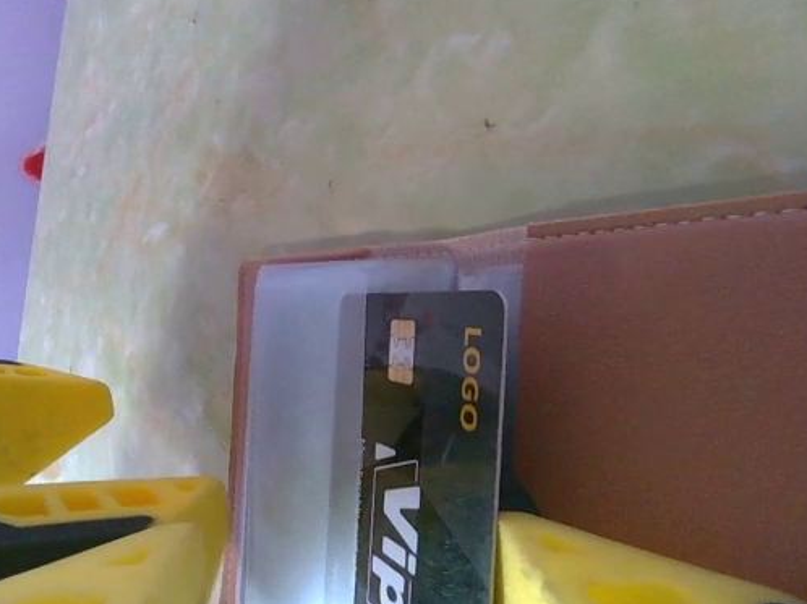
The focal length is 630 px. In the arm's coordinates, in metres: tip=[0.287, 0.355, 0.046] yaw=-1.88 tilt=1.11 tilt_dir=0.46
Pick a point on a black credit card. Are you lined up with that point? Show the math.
Black credit card: pixel (435, 478)
Spot straight below the gripper: (400, 541)
Error right in the picture ≈ 0.009 m
Error up in the picture ≈ 0.009 m
Picture right, in the arm's axes = (cos(yaw), sin(yaw)) = (cos(-1.88), sin(-1.88)) = (-0.304, -0.953)
Picture up, in the arm's axes = (-sin(yaw), cos(yaw)) = (0.953, -0.304)
Move = error right * picture right + error up * picture up = 0.009 * (-0.304, -0.953) + 0.009 * (0.953, -0.304) = (0.006, -0.011) m
Goal = tip + move = (0.287, 0.355) + (0.006, -0.011) = (0.293, 0.344) m
Distance to move = sqrt(0.006^2 + (-0.011)^2) = 0.013 m
Lined up (within 0.02 m)? 0.013 < 0.02, so yes
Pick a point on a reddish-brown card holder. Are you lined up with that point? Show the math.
Reddish-brown card holder: pixel (670, 381)
Spot straight below the gripper: (400, 541)
Error right in the picture ≈ 0.037 m
Error up in the picture ≈ 0.021 m
Picture right, in the arm's axes = (cos(yaw), sin(yaw)) = (cos(-1.88), sin(-1.88)) = (-0.304, -0.953)
Picture up, in the arm's axes = (-sin(yaw), cos(yaw)) = (0.953, -0.304)
Move = error right * picture right + error up * picture up = 0.037 * (-0.304, -0.953) + 0.021 * (0.953, -0.304) = (0.009, -0.042) m
Goal = tip + move = (0.287, 0.355) + (0.009, -0.042) = (0.296, 0.313) m
Distance to move = sqrt(0.009^2 + (-0.042)^2) = 0.043 m
Lined up (within 0.02 m)? 0.043 >= 0.02, so no
